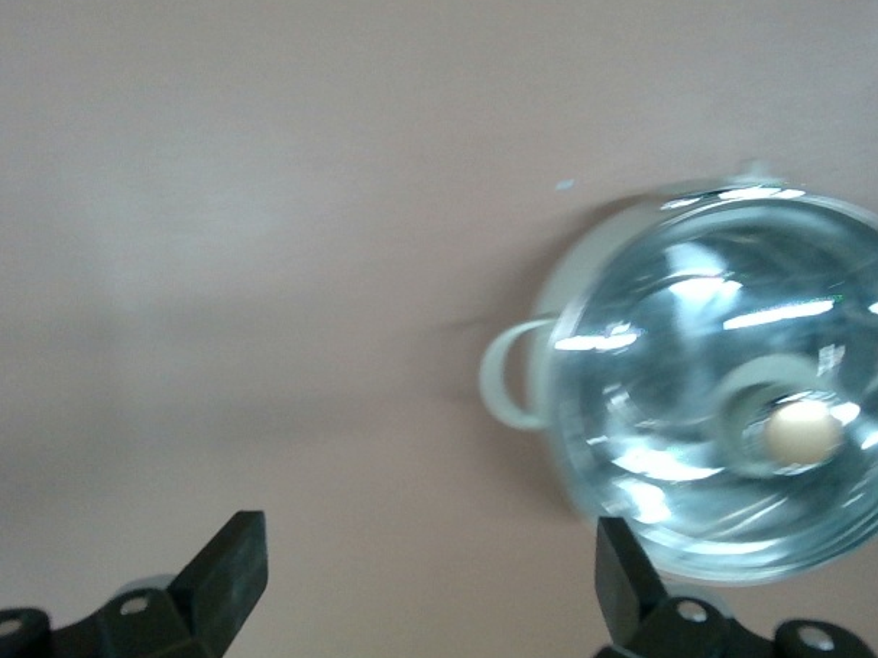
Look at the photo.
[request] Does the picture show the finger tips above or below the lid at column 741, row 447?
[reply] below
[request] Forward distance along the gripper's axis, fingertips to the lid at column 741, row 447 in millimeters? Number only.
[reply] 156
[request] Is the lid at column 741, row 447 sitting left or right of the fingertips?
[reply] right
